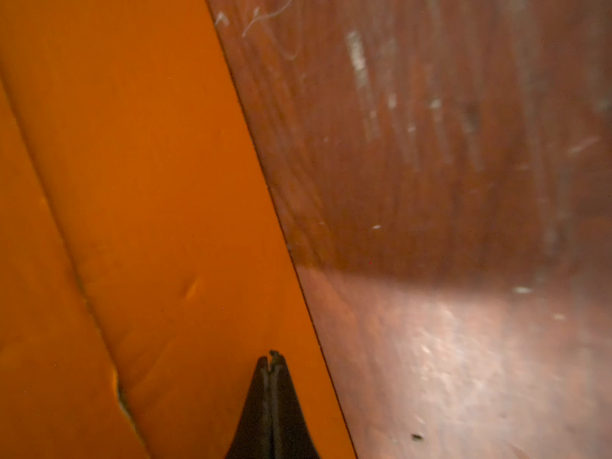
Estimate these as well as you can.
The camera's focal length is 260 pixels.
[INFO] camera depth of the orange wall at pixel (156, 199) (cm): 7.6
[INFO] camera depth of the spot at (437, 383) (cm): 10.4
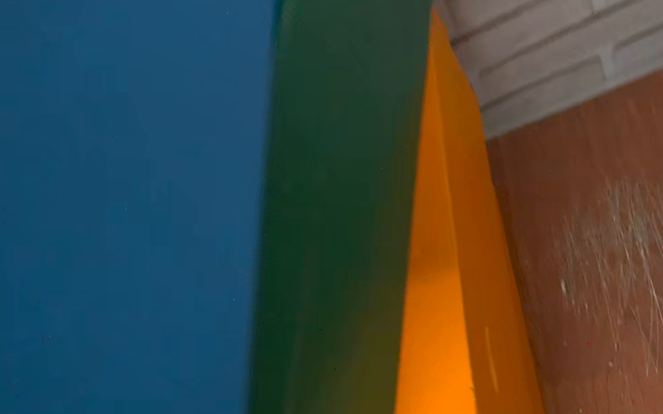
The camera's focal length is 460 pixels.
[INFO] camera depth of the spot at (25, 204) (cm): 9.8
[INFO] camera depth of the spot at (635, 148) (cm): 44.1
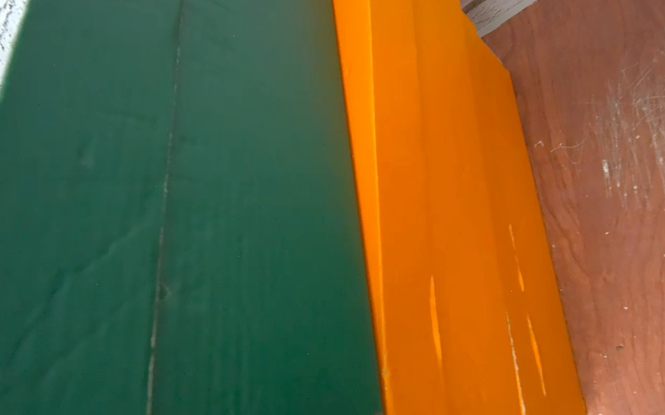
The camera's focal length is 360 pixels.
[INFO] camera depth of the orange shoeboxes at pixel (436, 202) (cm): 18.0
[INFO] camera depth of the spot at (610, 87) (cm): 30.0
